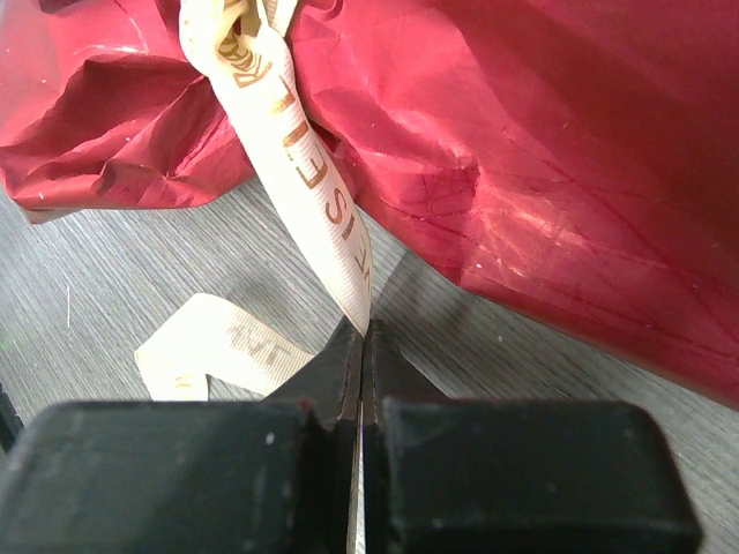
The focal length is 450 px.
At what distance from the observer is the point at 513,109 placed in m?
0.08

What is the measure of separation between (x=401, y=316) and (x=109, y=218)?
0.17 metres

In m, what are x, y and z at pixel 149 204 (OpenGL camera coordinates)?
(-0.074, 0.024, -0.150)

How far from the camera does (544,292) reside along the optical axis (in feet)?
0.29

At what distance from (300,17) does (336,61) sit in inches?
0.45

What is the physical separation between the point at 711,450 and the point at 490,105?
98 mm

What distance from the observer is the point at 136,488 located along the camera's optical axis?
0.100 ft

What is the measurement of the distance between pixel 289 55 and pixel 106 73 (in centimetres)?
6.1

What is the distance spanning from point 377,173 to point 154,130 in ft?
0.24

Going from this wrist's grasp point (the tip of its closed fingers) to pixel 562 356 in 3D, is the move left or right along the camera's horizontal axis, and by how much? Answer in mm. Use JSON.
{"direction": "right", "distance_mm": 55}

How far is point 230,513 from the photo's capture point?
0.03m

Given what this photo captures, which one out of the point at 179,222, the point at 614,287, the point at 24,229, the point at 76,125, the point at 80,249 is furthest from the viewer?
the point at 24,229

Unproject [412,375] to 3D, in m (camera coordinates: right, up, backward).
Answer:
(0.009, -0.021, -0.094)

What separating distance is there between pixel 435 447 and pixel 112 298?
0.793 ft

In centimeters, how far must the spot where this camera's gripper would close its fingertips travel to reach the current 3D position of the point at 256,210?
6.8

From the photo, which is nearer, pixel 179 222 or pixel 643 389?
pixel 643 389

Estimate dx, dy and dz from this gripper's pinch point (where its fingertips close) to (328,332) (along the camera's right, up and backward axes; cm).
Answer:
(-1.3, -0.2, -1.3)

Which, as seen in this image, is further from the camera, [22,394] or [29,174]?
[22,394]

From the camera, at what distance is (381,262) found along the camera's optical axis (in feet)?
0.49

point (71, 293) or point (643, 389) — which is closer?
point (643, 389)

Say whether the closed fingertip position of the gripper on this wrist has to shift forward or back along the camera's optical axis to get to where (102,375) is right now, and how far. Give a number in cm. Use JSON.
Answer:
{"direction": "forward", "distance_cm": 8.9}

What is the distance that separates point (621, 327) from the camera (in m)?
0.08

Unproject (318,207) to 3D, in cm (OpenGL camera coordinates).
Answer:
(-1.2, 1.6, -10.4)

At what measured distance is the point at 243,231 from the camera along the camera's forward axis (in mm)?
183

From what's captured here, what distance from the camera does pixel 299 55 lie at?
9.6 centimetres

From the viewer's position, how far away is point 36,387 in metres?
0.28

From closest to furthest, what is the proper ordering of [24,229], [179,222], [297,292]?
[297,292] < [179,222] < [24,229]
